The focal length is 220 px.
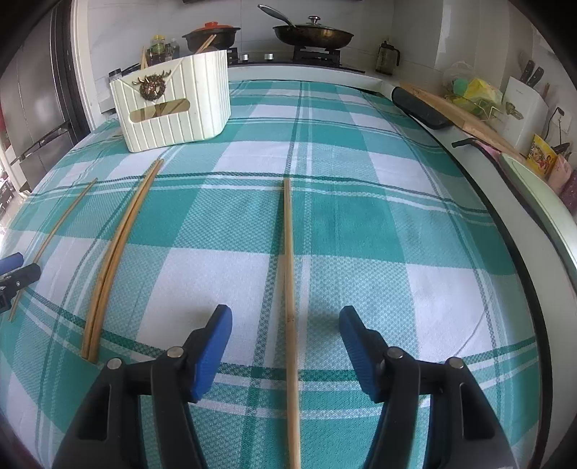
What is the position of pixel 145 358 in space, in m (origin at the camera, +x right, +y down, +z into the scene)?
(-0.085, 0.067, 0.103)

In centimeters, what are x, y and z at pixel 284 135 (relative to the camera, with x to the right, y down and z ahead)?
(0.0, -15.2, 27.0)

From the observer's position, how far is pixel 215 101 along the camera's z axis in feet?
0.765

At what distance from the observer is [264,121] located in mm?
306

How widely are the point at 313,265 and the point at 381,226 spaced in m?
0.073

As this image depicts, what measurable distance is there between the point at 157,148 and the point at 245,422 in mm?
336

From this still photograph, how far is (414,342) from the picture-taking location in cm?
11.3

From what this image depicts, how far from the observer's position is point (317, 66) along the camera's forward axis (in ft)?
1.742

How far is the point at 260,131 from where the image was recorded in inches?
10.94

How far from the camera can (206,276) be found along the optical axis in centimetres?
14.1

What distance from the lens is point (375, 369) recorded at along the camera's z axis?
0.216ft

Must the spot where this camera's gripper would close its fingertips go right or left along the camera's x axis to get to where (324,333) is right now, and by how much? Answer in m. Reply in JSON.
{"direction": "right", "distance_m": 0.022}

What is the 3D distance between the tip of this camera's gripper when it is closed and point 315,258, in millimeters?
43

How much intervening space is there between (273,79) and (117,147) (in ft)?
1.602

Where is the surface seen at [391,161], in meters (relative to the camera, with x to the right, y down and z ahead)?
(0.136, -0.113, 0.243)

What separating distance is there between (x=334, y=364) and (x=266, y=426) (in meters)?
0.051

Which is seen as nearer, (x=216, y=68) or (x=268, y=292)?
(x=268, y=292)

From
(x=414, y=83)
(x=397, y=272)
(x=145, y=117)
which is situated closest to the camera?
(x=397, y=272)

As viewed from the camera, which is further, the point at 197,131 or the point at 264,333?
the point at 197,131

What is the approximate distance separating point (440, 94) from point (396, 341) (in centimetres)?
89.2

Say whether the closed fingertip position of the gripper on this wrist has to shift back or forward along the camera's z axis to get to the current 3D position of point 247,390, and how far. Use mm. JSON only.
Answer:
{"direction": "back", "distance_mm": 30}

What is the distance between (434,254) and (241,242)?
156mm

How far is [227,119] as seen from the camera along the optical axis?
30.3cm

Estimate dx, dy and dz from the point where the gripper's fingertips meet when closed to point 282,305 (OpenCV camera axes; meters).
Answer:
(-0.002, -0.003, 0.001)

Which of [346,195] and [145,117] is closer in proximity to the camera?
[346,195]

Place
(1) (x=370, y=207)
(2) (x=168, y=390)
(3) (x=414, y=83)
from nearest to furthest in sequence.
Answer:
(2) (x=168, y=390)
(1) (x=370, y=207)
(3) (x=414, y=83)

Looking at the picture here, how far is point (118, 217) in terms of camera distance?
0.175 m
